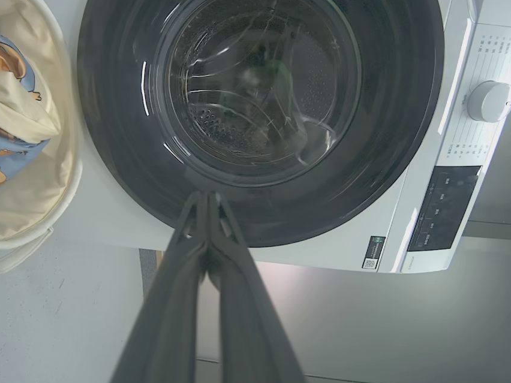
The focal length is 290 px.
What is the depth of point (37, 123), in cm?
30.8
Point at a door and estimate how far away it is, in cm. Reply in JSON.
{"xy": [252, 97], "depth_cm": 45.9}
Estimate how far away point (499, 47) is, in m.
0.367
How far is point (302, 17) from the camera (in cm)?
40.3
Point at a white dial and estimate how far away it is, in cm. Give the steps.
Location: (488, 100)
Edges: (465, 97), (506, 104)
Apparent size = √((506 − 465)² + (104 − 97)²) = 42 px
True size ≈ 5.6 cm
Depth = focal length × true size ÷ apparent size = 290 × 5.6 ÷ 42 = 38.7 cm
